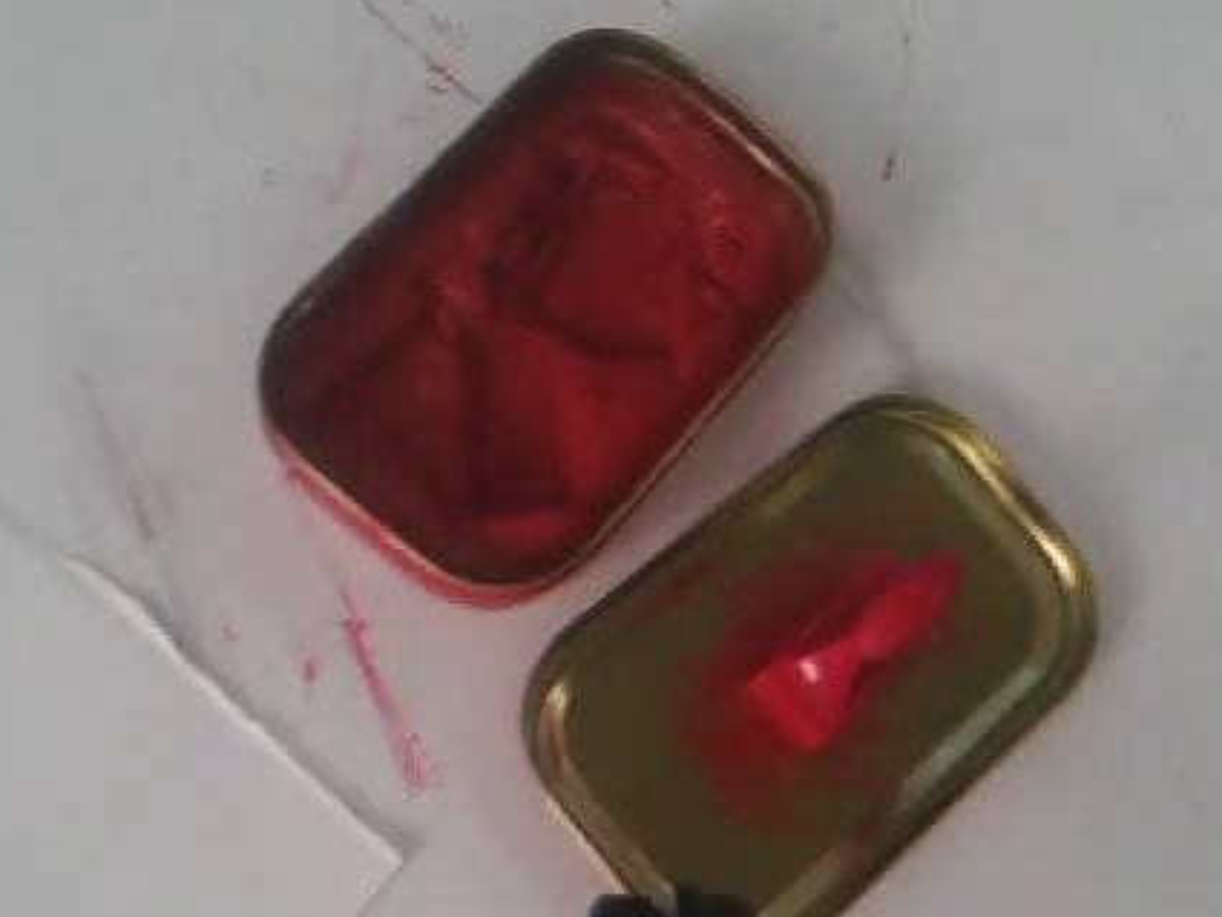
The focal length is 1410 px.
How much is the distance from the red ink tin @ (504, 357) to the white paper @ (38, 886)? 145 millimetres
What's the red ink tin @ (504, 357)'s width? 81 millimetres
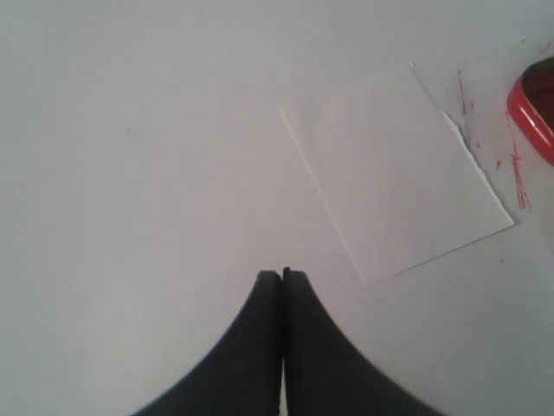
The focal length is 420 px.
What's the white paper's width? 104 millimetres
